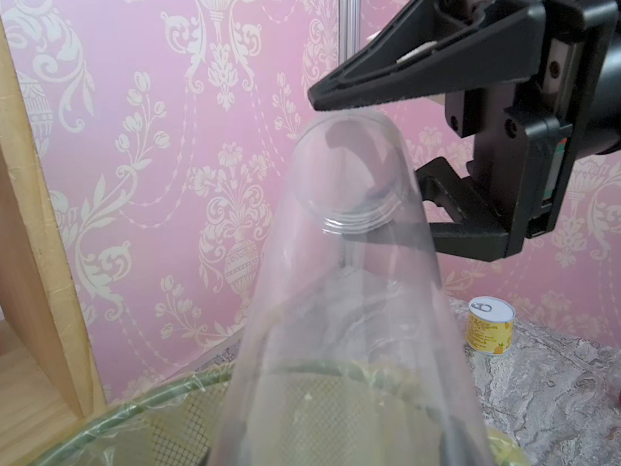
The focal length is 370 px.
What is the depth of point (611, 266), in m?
0.66
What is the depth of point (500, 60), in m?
0.12
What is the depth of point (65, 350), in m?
0.23
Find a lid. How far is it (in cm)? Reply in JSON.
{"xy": [488, 308], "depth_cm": 64.6}
